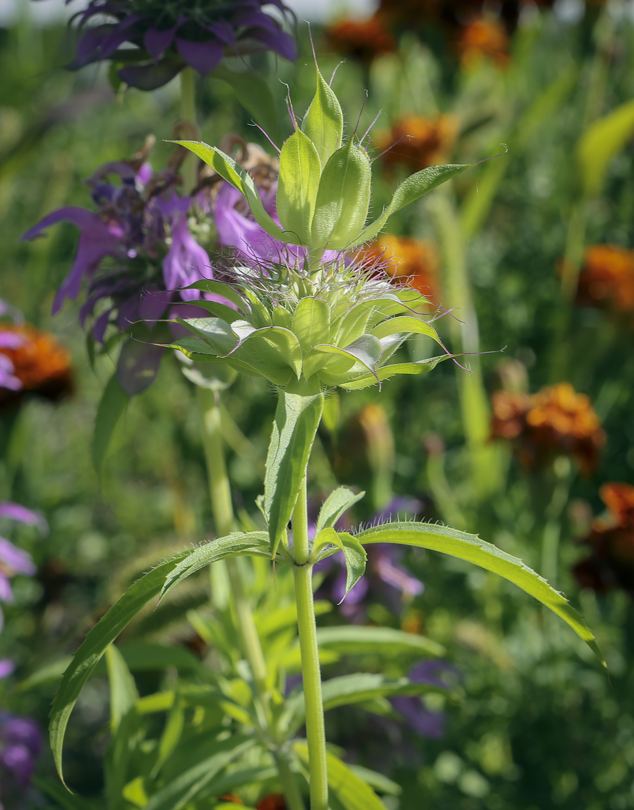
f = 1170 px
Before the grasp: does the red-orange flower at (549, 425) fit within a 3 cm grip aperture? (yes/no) No.
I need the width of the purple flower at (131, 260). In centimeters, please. Around 5.3 cm.
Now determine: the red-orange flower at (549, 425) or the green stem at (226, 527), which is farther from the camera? The red-orange flower.
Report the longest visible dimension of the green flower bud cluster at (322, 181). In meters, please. Around 0.050 m.
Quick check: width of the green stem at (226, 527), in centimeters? Around 0.4 cm.
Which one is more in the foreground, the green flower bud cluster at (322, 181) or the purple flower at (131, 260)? The green flower bud cluster.
